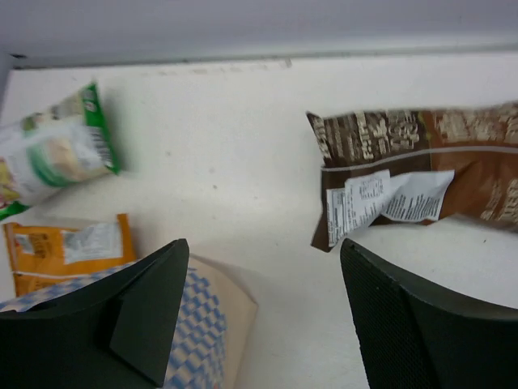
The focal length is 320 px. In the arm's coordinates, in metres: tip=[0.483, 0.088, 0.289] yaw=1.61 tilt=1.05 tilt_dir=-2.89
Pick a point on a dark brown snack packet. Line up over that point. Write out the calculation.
Dark brown snack packet: pixel (422, 166)
Going straight down, the gripper lands at: (329, 241)
Error right in the image ≈ 0.092 m
Error up in the image ≈ 0.069 m
Image right, in the arm's axes = (cos(yaw), sin(yaw)) = (cos(1.61), sin(1.61)) = (-0.039, 0.999)
Image up, in the arm's axes = (-sin(yaw), cos(yaw)) = (-0.999, -0.039)
Move = error right × image right + error up × image up = 0.092 × (-0.039, 0.999) + 0.069 × (-0.999, -0.039) = (-0.073, 0.089) m
New position = tip + move = (0.483, 0.088) + (-0.073, 0.089) = (0.410, 0.177) m
Distance to move = √((-0.073)² + 0.089²) = 0.115 m
Lined up already (within 0.02 m)? 0.115 ≥ 0.02, so no
